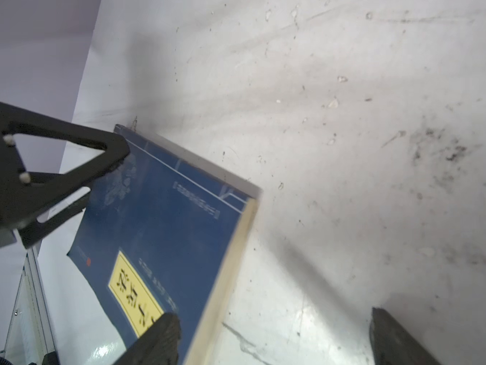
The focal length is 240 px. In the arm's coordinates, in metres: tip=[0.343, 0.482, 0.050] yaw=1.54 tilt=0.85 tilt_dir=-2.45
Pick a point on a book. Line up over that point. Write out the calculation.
Book: pixel (156, 251)
Going straight down, the gripper lands at: (302, 303)
Error right in the picture: about -0.102 m
Error up in the picture: about 0.017 m
Picture right, in the arm's axes = (cos(yaw), sin(yaw)) = (cos(1.54), sin(1.54)) = (0.031, 1.000)
Picture up, in the arm's axes = (-sin(yaw), cos(yaw)) = (-1.000, 0.031)
Move = error right * picture right + error up * picture up = -0.102 * (0.031, 1.000) + 0.017 * (-1.000, 0.031) = (-0.020, -0.101) m
New position = tip + move = (0.343, 0.482) + (-0.020, -0.101) = (0.323, 0.381) m
Length of the move = sqrt((-0.020)^2 + (-0.101)^2) = 0.103 m
Lined up before moving (within 0.02 m)? 0.103 >= 0.02, so no
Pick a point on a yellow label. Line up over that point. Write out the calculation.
Yellow label: pixel (142, 309)
Going straight down, the gripper lands at: (302, 303)
Error right in the picture: about -0.114 m
Error up in the picture: about -0.020 m
Picture right, in the arm's axes = (cos(yaw), sin(yaw)) = (cos(1.54), sin(1.54)) = (0.031, 1.000)
Picture up, in the arm's axes = (-sin(yaw), cos(yaw)) = (-1.000, 0.031)
Move = error right * picture right + error up * picture up = -0.114 * (0.031, 1.000) + (-0.020) * (-1.000, 0.031) = (0.016, -0.115) m
New position = tip + move = (0.343, 0.482) + (0.016, -0.115) = (0.359, 0.367) m
Length of the move = sqrt(0.016^2 + (-0.115)^2) = 0.116 m
Lined up before moving (within 0.02 m)? 0.116 >= 0.02, so no
